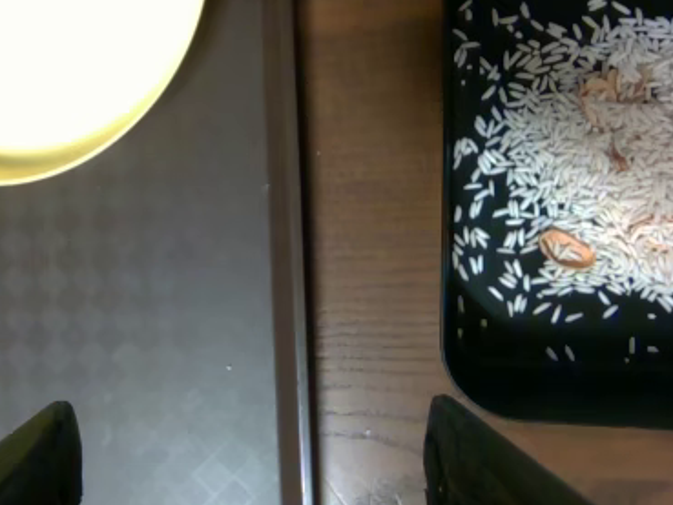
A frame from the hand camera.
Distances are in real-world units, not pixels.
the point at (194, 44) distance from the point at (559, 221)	16.1 cm
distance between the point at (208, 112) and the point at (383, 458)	16.1 cm
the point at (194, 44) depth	23.9 cm
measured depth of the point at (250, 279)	24.6 cm
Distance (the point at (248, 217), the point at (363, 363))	7.6 cm
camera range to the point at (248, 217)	24.4 cm
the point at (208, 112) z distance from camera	24.1 cm
